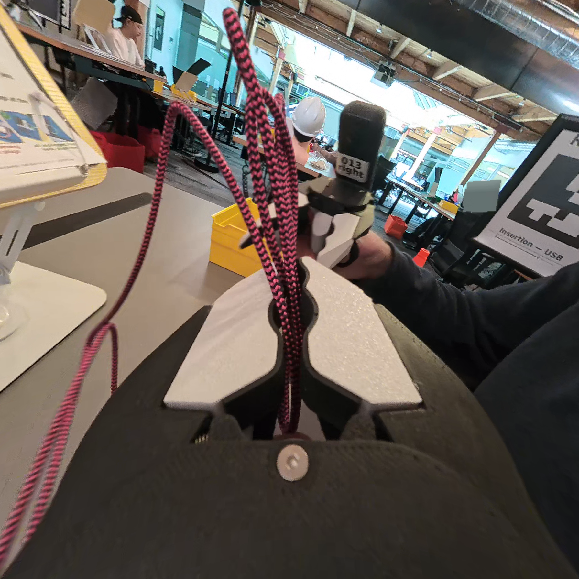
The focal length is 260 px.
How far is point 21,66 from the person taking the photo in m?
0.276

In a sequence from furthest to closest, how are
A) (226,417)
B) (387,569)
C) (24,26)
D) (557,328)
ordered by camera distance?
(24,26)
(557,328)
(226,417)
(387,569)

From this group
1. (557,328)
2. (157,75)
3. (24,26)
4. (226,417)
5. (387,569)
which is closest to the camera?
(387,569)

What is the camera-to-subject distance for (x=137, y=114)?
9.060 ft

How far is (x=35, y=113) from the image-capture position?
272 mm

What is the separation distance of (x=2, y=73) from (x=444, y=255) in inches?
114.18

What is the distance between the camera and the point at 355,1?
3091 mm

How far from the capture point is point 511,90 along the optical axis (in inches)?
133.00

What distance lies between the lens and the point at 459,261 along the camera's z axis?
2278mm

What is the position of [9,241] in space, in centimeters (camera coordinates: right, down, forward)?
(-32.7, -5.8, 31.1)

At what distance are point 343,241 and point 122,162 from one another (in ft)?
9.443

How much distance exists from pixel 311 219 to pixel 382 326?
23.8cm

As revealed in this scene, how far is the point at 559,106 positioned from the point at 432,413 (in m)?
5.554

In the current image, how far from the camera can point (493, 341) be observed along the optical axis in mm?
429

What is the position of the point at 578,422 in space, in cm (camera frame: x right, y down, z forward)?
(30.3, 13.7, 26.9)

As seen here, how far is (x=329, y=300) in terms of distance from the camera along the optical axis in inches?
3.76

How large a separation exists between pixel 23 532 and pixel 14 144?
315 millimetres

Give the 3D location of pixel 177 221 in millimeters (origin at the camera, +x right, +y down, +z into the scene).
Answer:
(-275, -170, 644)

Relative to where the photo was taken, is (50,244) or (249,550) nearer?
(249,550)

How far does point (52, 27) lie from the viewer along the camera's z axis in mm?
2407

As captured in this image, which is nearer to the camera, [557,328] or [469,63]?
[557,328]

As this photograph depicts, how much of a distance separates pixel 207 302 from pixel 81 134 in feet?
0.905

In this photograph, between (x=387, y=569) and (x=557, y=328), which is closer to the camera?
(x=387, y=569)
